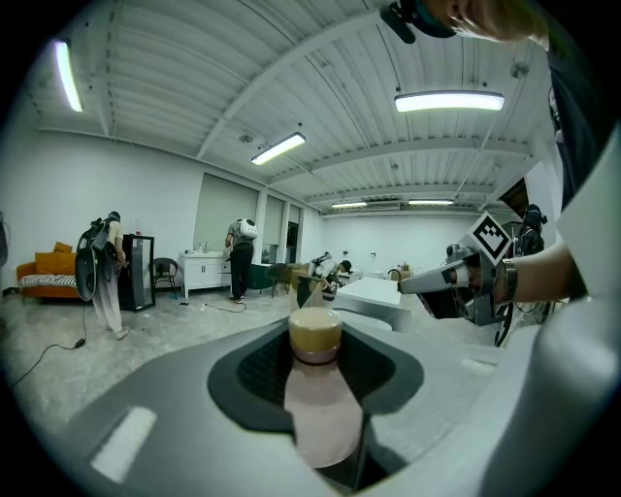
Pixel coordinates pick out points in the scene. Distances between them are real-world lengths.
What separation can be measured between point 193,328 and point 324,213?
5146 millimetres

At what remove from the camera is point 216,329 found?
1.42 meters

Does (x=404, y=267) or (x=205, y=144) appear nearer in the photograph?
(x=205, y=144)

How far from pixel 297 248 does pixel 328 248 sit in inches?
50.38

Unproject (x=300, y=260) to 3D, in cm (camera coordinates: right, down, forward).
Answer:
(-41.9, 37.2, 498.7)

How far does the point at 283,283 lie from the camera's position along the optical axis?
13.030 feet

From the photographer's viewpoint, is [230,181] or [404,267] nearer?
[230,181]

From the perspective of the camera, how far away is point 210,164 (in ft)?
8.39

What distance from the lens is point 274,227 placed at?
438.5 centimetres

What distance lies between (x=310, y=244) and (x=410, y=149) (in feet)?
13.41

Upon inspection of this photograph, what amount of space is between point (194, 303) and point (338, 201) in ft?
14.96

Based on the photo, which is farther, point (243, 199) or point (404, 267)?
point (404, 267)

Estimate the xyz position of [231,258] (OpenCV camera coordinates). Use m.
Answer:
(-1.438, 0.157, 2.400)

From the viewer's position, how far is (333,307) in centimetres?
75.2

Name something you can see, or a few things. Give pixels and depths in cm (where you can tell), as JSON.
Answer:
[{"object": "cabinet", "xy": [205, 273], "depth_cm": 231.7}, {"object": "small pale pink bottle", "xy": [321, 398]}]

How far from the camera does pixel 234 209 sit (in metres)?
3.27

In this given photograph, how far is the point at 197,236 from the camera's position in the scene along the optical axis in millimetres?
2588

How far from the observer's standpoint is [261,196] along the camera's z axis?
12.307ft
